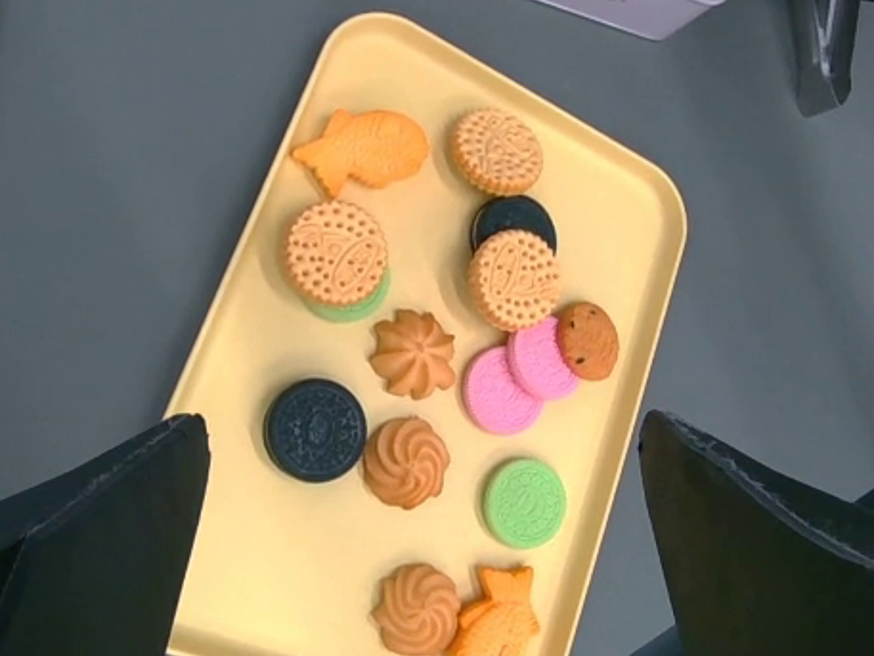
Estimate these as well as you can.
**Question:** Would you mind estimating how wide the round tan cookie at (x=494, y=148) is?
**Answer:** 4.7 cm

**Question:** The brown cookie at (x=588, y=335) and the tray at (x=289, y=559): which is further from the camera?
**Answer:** the brown cookie

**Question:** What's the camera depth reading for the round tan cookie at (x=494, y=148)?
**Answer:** 37.0 cm

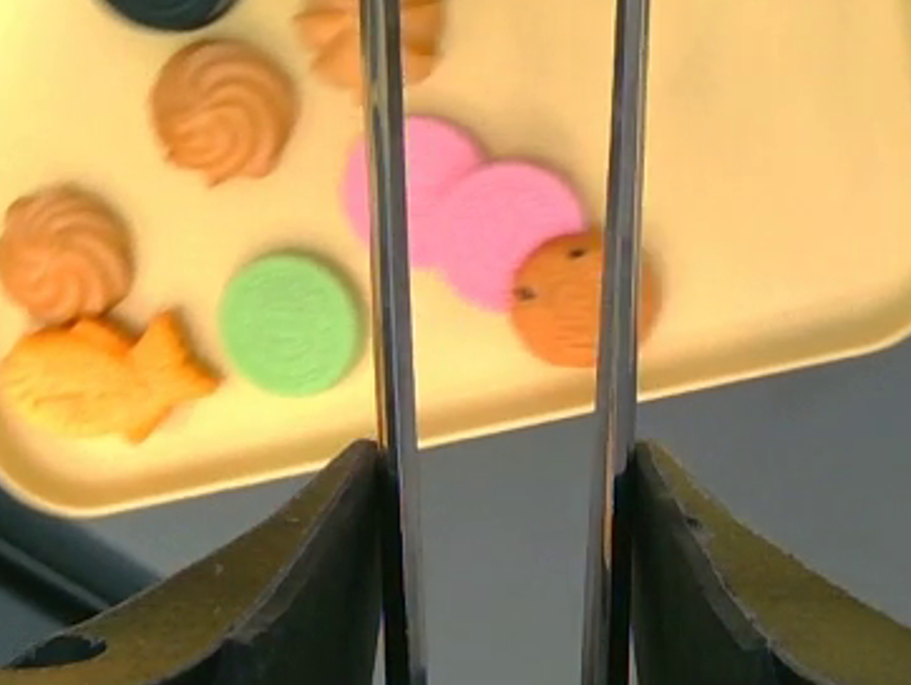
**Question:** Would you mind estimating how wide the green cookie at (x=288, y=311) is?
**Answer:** 4.3 cm

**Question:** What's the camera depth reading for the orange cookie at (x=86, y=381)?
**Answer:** 29.3 cm

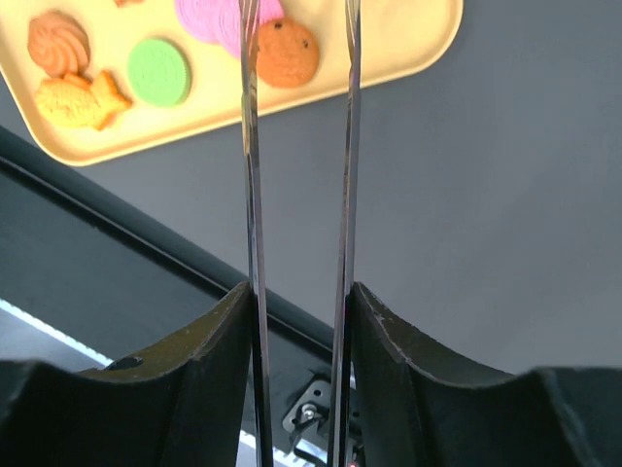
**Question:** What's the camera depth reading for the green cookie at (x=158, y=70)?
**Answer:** 25.4 cm

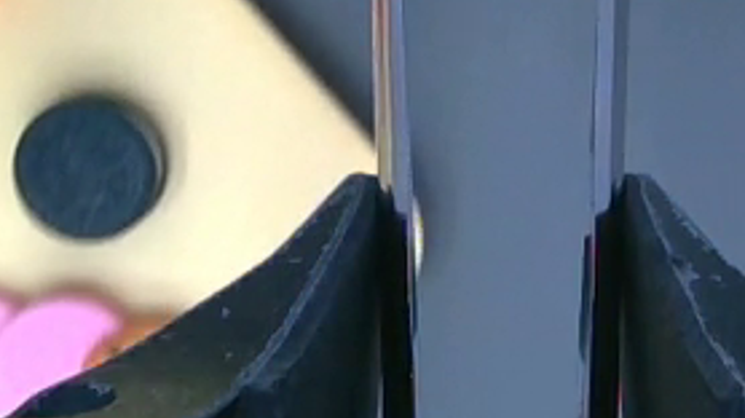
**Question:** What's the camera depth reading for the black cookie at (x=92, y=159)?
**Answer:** 32.7 cm

